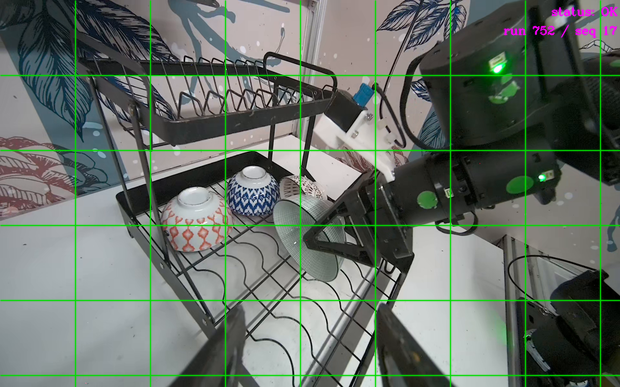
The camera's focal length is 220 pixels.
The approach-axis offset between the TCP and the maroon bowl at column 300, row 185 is 10.5 inches.
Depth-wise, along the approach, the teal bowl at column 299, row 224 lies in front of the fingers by 7.3 inches.
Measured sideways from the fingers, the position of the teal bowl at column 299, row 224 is 0.5 inches to the left.
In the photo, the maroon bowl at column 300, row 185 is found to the left of the gripper.
